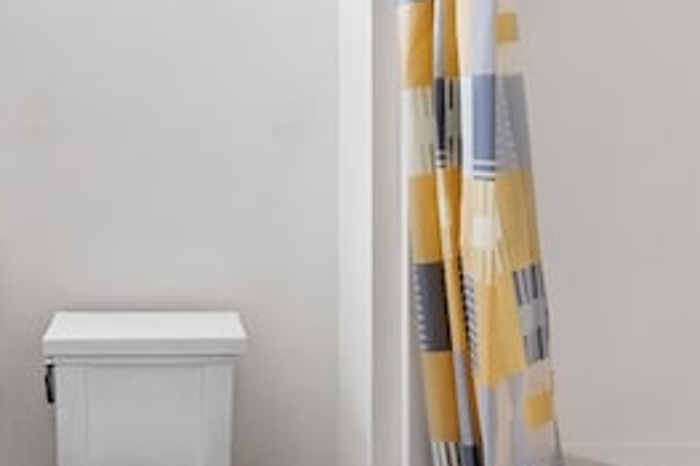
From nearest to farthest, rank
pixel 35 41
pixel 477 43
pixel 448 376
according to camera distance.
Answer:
pixel 477 43 → pixel 448 376 → pixel 35 41

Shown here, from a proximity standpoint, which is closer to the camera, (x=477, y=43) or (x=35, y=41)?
(x=477, y=43)

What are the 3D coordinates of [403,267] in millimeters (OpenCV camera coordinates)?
(89, 60, 1814)

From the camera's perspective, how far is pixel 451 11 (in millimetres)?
1483

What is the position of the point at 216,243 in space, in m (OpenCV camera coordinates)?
(-0.30, 0.02, 2.17)

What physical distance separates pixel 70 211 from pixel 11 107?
10.6 inches

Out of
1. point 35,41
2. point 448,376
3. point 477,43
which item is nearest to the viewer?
point 477,43

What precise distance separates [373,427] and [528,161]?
644mm

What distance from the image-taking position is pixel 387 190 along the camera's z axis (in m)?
1.83

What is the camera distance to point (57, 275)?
2.11 metres

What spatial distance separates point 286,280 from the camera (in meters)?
2.21

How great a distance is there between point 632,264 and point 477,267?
1.78 ft

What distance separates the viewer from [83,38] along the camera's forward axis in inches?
81.9

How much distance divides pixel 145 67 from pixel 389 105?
618 mm

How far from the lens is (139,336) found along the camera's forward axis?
6.16ft

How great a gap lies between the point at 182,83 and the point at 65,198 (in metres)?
0.37

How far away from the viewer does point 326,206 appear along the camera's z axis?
221cm

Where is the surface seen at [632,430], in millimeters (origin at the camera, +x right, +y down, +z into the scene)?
(479, 339, 1846)

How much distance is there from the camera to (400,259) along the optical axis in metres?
1.84

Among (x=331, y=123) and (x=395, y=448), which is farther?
(x=331, y=123)

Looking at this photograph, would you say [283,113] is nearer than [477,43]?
No

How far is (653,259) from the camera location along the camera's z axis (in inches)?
72.0

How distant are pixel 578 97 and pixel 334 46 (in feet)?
2.02
